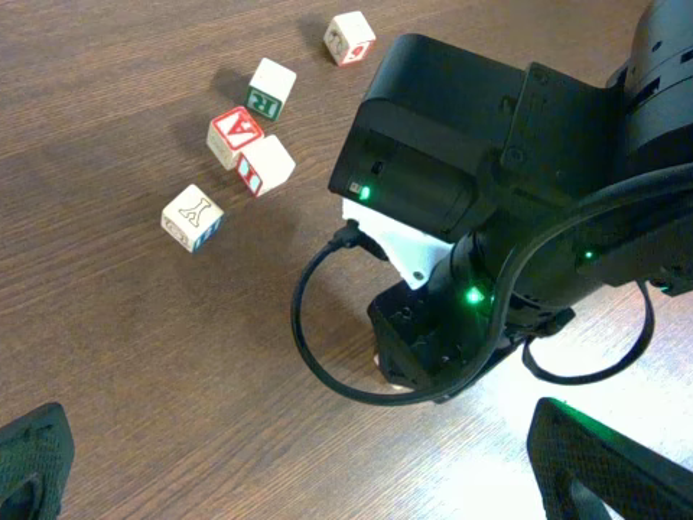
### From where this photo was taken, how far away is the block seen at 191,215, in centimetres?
~32 centimetres

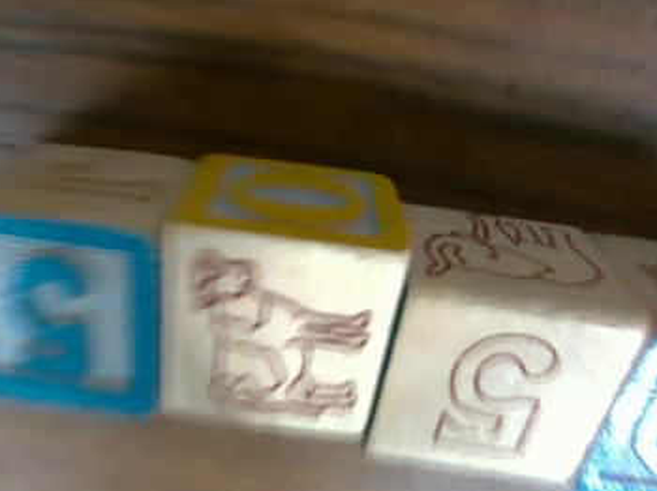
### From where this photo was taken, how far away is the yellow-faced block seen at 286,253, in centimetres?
~7 centimetres

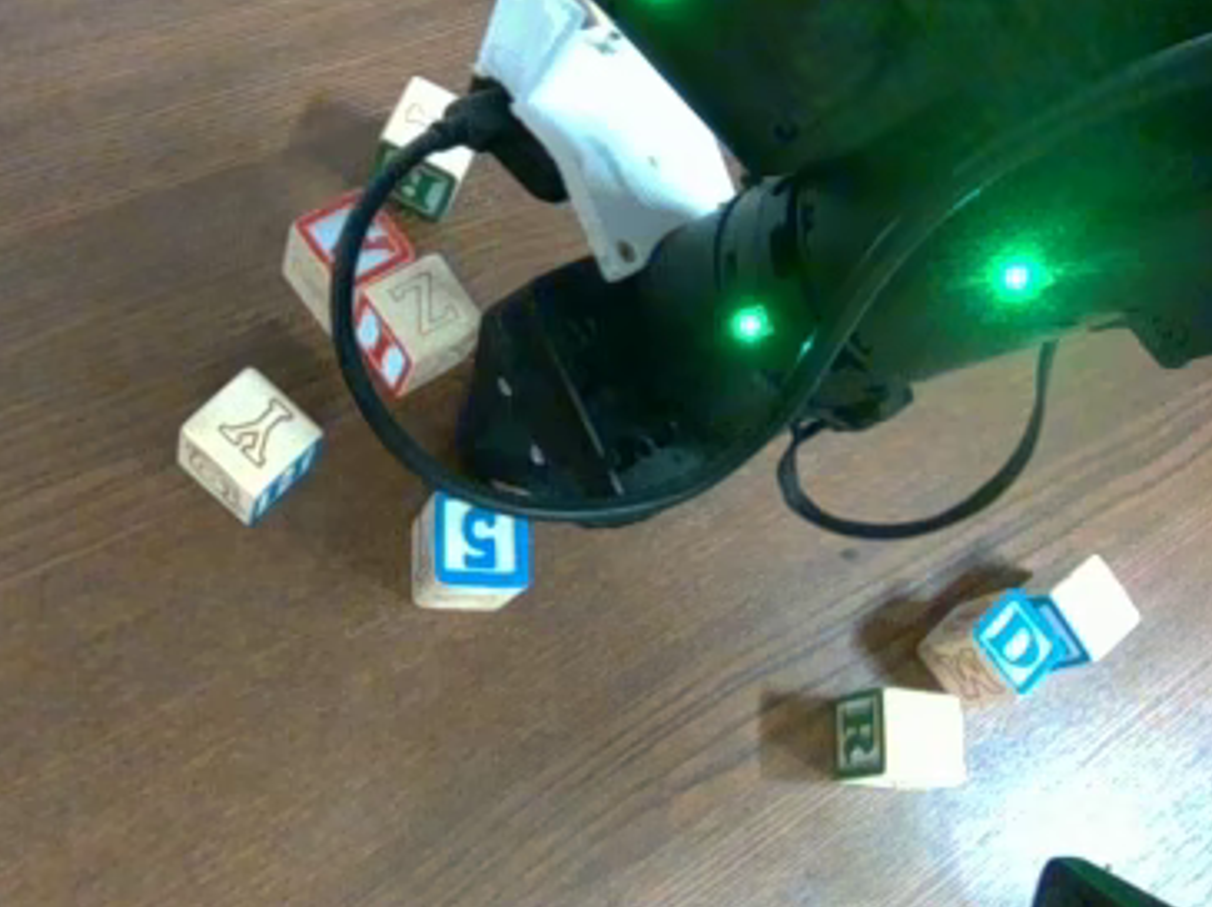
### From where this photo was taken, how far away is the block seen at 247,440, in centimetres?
~32 centimetres

